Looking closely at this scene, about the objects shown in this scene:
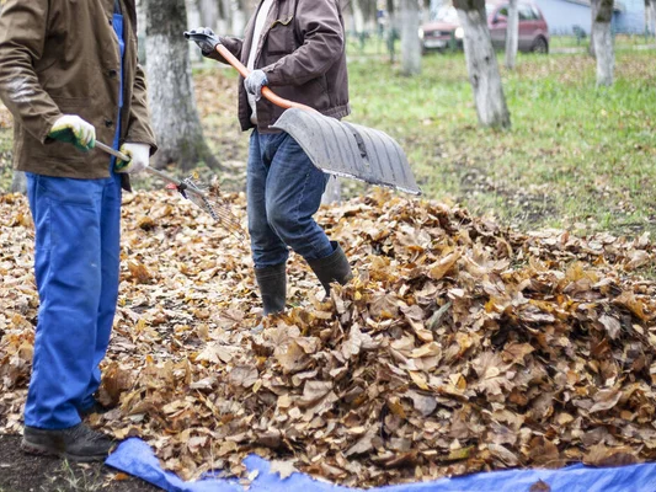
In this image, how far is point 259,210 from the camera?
4.45 meters

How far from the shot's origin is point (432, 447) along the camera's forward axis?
338 cm

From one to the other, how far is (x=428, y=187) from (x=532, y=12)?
1960 centimetres

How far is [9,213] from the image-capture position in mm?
8114

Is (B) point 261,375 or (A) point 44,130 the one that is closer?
(A) point 44,130

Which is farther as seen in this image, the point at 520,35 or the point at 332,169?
the point at 520,35

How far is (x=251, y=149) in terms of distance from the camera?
14.6 ft

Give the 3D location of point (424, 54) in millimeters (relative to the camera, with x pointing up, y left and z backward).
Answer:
(5805, -2911, -26811)

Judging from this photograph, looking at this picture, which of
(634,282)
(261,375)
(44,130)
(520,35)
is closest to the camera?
(44,130)

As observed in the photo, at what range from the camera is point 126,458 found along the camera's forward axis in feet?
11.3

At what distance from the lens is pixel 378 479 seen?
3265 mm

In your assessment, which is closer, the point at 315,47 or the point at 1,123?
the point at 315,47

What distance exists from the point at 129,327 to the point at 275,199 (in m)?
1.34

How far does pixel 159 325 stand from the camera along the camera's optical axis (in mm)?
5181

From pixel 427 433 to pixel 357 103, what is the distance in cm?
1412

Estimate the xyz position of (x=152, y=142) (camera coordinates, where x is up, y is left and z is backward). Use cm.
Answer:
(44, 74, -370)

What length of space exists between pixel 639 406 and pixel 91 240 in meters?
2.28

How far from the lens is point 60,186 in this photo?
332cm

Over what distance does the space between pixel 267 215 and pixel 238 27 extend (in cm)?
2650

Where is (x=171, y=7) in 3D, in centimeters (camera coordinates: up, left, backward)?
(278, 182, -1027)

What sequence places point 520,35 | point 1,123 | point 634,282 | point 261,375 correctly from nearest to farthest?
1. point 261,375
2. point 634,282
3. point 1,123
4. point 520,35

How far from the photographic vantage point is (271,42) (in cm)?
428

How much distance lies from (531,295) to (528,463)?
3.42ft
